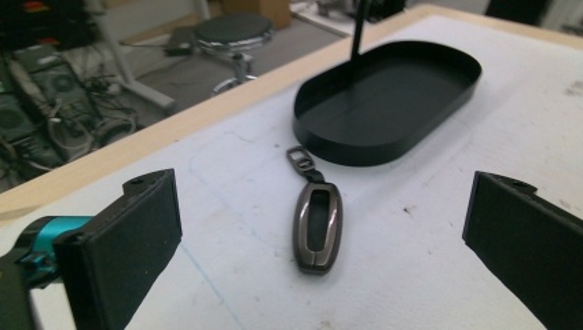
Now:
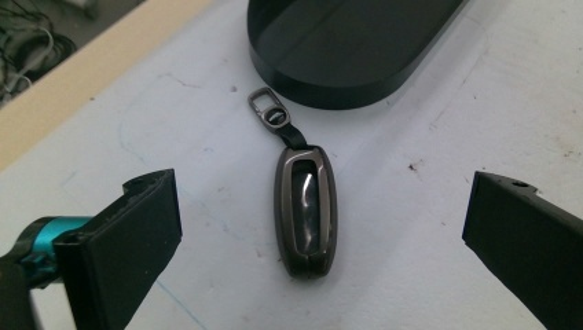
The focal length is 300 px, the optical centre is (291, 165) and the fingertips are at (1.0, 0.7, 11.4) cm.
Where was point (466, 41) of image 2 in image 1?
[455, 134]
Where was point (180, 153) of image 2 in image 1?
[230, 180]
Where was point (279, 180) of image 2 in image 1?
[300, 202]
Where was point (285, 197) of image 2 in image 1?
[303, 213]
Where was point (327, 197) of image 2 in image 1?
[335, 216]
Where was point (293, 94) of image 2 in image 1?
[320, 152]
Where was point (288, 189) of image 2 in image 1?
[306, 208]
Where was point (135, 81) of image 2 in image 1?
[209, 134]
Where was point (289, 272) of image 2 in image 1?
[298, 269]
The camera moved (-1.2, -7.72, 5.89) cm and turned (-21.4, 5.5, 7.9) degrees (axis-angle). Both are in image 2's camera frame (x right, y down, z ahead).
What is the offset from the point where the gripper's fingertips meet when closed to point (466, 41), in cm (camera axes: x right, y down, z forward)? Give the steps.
Same point in image 1: (455, 134)
Lens distortion: small
With the camera's turn undone = (455, 134) rotated by (21.4, -5.5, -7.9) degrees = (423, -8)
Parallax in y = -8 − 41 = -49 px
Pixels from centre = -8 − 165 = -173 px
Depth = (focal length × move down − pixels from centre × move ahead) ÷ parallax = (300 × (-7.72) − (-173) × 5.89) ÷ (-49) = (-2316 − (-1018.97)) ÷ (-49) = -1297.03 ÷ (-49) = 26.5 cm
Right of the camera ≈ 15.7 cm
Down from the camera ≈ -11.0 cm
From the fingertips = (right, down, depth) − fingertips = (15.7, -11.0, 26.5) − (1.0, 0.7, 11.4) = (14.7, -11.7, 15.1) cm
Between the fingers? no
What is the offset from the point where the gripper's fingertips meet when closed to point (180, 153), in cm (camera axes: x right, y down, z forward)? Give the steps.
Same point in image 1: (230, 180)
Lens distortion: small
With the camera's turn undone = (230, 180) rotated by (21.4, -5.5, -7.9) degrees = (190, 75)
Parallax in y = 75 − 153 = -78 px
Pixels from centre = 75 − 165 = -90 px
Depth = (focal length × move down − pixels from centre × move ahead) ÷ parallax = (300 × (-7.72) − (-90) × 5.89) ÷ (-78) = (-2316 − (-530.1)) ÷ (-78) = -1785.9 ÷ (-78) = 22.9 cm
Right of the camera = (x − centre x) × depth ÷ focal length = (180 − 291) × 22.9 ÷ 300 = -8.5 cm
Down from the camera = (y − centre y) × depth ÷ focal length = (153 − 165) × 22.9 ÷ 300 = -0.9 cm
From the fingertips = (right, down, depth) − fingertips = (-8.5, -0.9, 22.9) − (1.0, 0.7, 11.4) = (-9.5, -1.6, 11.5) cm
Between the fingers? no
